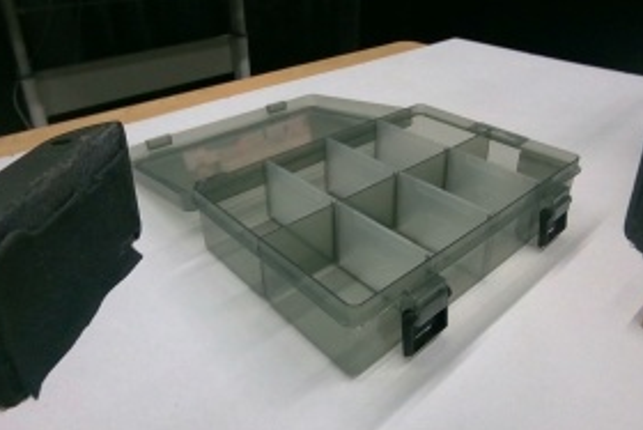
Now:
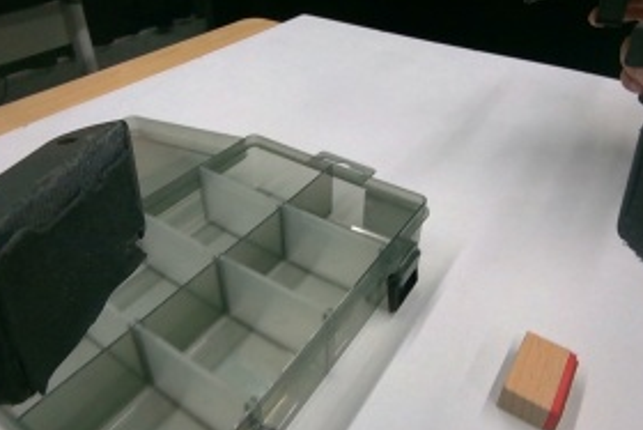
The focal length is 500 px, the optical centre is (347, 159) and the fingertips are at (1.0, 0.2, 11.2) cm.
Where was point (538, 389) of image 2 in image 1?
out of view
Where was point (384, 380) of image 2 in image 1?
[532, 293]
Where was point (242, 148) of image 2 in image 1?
[408, 114]
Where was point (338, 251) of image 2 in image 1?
[495, 188]
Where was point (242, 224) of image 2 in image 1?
[413, 157]
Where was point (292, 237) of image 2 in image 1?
[453, 178]
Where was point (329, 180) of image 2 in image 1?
[487, 142]
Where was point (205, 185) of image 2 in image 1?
[379, 133]
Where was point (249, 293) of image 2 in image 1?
[421, 205]
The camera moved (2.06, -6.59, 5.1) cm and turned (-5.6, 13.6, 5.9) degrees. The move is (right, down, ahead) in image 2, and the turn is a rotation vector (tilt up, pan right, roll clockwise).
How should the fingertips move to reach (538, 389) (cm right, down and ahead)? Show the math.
Match in image 1: out of view, so can't triangulate
Depth by eye: about 21.1 cm
Right of the camera: about 8.2 cm
Down from the camera: about 9.8 cm
Offset = (right, down, depth) - fingertips = (8.2, 9.8, 21.1) - (1.0, 0.2, 11.2) = (7.2, 9.6, 9.9) cm
If I closed now, would that point be between the fingertips? no
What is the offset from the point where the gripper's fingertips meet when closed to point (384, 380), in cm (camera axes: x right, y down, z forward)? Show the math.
Match in image 1: (532, 293)
Lens distortion: small
Corrected for the turn = (532, 293) rotated by (5.6, -13.6, -5.9) degrees = (413, 223)
Parallax in y = 223 - 380 = -157 px
Pixels from centre = 223 - 159 = 64 px
Depth = (focal length * move down - pixels from centre * move ahead) / parallax = (500 * (-6.59) - 64 * 5.1) / (-157) = (-3295 - 326.4) / (-157) = -3621.4 / (-157) = 23.1 cm
Right of the camera = (x - centre x) * depth / focal length = (384 - 347) * 23.1 / 500 = 1.7 cm
Down from the camera = (y - centre y) * depth / focal length = (380 - 159) * 23.1 / 500 = 10.2 cm
Offset = (right, down, depth) - fingertips = (1.7, 10.2, 23.1) - (1.0, 0.2, 11.2) = (0.7, 10.0, 11.9) cm
If I closed now, would that point be between the fingertips? no
